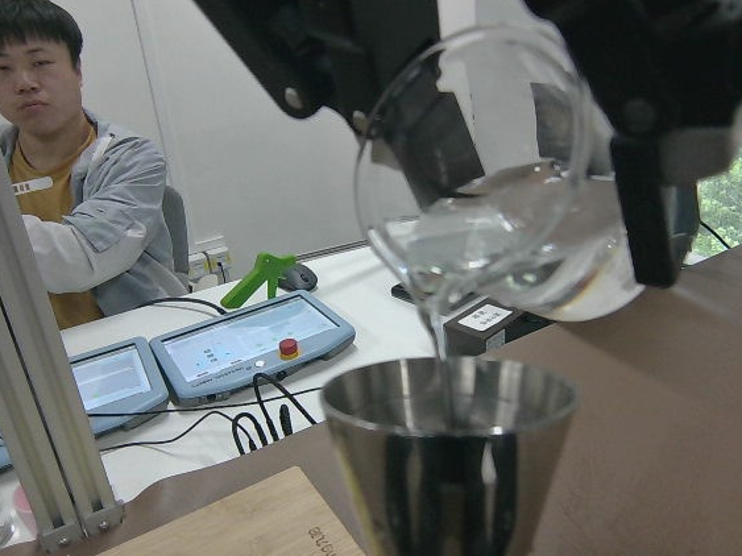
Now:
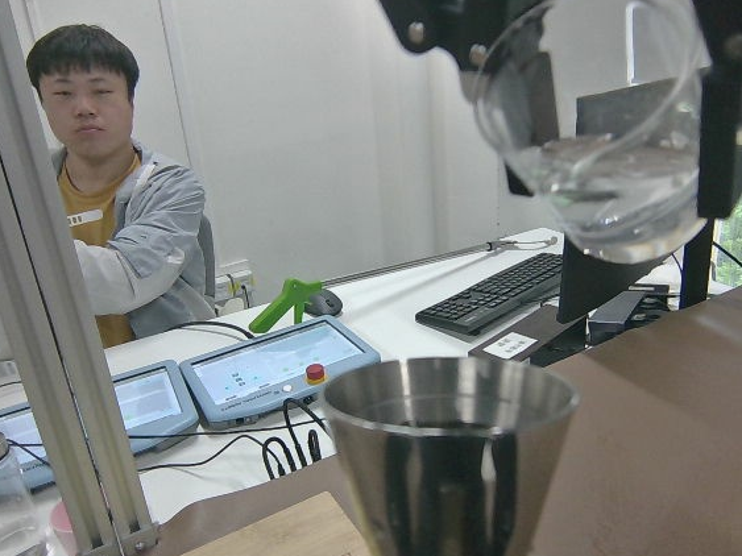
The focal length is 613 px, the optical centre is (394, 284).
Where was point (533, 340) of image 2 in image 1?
[507, 312]
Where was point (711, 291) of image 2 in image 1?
[686, 262]
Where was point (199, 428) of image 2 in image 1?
[170, 405]
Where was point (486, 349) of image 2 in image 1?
[462, 322]
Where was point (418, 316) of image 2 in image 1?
[393, 290]
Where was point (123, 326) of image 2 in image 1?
[88, 304]
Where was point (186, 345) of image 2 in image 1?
[156, 322]
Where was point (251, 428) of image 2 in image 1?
[222, 405]
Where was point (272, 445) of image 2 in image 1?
[242, 421]
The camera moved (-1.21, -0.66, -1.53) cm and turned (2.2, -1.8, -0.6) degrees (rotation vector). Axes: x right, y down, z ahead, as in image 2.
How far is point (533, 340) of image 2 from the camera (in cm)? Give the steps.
Match in image 1: (507, 312)
Lens distortion: small
Without the rotation = (507, 312) rotated by (-2.2, 1.8, 0.6) degrees = (527, 337)
Disparity in x = 527 − 533 = -6 px, too small to triangulate
Depth by eye ≈ 98.4 cm
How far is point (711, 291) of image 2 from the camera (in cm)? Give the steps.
Match in image 1: (686, 262)
Lens distortion: small
Without the rotation = (686, 262) rotated by (-2.2, 1.8, 0.6) degrees = (710, 289)
Disparity in y = 289 − 291 = -2 px, too small to triangulate
Depth by eye ≈ 112.9 cm
